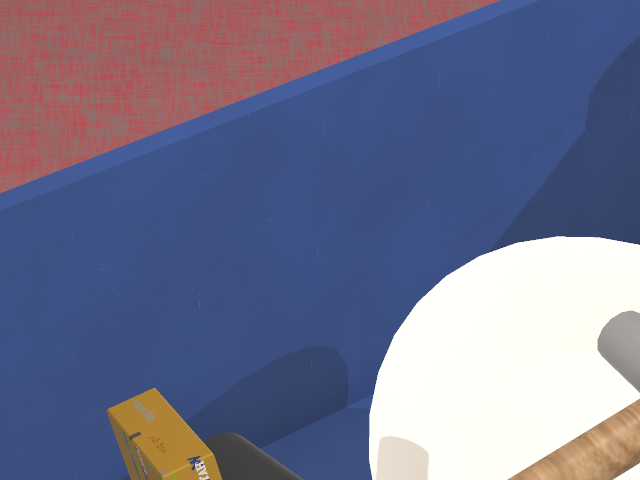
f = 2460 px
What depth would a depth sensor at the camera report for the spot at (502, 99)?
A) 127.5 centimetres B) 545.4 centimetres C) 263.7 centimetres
A

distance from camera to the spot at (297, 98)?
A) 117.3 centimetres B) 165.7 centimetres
A

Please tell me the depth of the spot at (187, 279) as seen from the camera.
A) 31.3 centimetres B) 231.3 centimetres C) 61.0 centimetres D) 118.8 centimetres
D

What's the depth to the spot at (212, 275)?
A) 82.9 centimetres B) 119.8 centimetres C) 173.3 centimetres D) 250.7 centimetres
B

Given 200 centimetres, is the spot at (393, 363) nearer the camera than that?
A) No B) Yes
B

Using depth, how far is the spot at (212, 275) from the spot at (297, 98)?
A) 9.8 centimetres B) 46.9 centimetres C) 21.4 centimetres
A

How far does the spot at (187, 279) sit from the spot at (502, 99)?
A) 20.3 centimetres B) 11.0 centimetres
A

